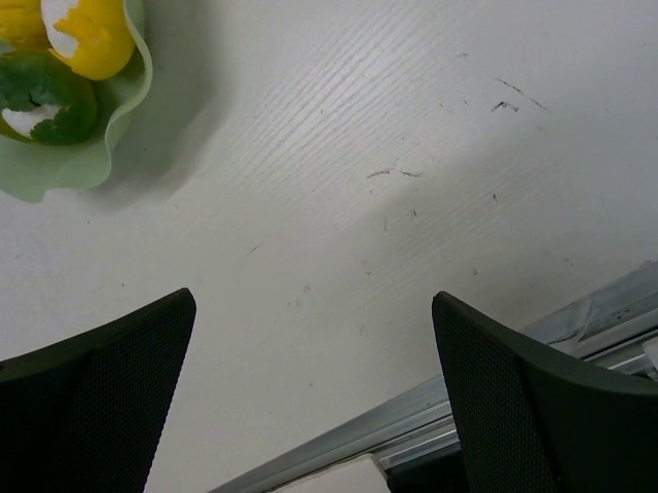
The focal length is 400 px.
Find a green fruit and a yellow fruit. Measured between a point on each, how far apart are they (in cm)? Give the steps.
Green fruit: at (48, 107), depth ≈ 28.8 cm
Yellow fruit: at (22, 25), depth ≈ 28.5 cm
Difference across the image ≈ 5.9 cm
Depth difference = 28.8 − 28.5 = 0.3 cm
Distance = √(difference across the image² + depth difference²) = √(5.9² + 0.3²) = 5.9 cm
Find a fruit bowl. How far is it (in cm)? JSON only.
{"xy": [33, 168], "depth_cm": 31.1}
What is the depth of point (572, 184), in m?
0.236
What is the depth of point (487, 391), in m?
0.097
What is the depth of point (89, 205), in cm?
36.0
